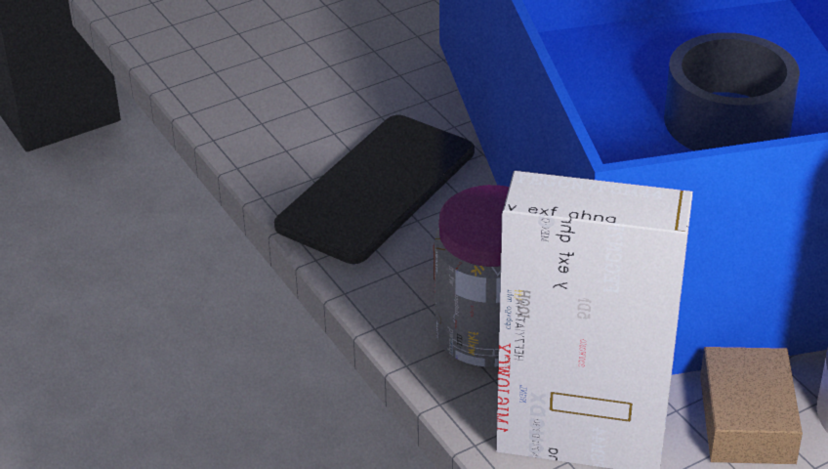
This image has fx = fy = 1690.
distance from camera to the phone located at [374, 189] in meters? A rough figure will do. -> ~1.19 meters
What's the spatial distance between the phone located at [374, 189] and the box located at [750, 405] in meters? A rough figure will do. -> ~0.33 meters
Which has more distance from the camera: the point at [569, 234] or the point at [180, 29]? -> The point at [180, 29]
Estimate how far from the lens the point at [707, 319] is. (Unit: meters) A rough figure will do. -> ~1.03 meters
Of the two, the box located at [750, 405] and the point at [186, 118], which is closest to the camera? -> The box located at [750, 405]
Please determine how far apart the point at [186, 118] and the point at [569, 234] are. (Unit: meters) A rough figure will do. -> ~0.47 meters
Estimate the distance that separates the point at [416, 32] and the point at [707, 319]. (Unit: meters) A rough figure will do. -> ~0.43 meters
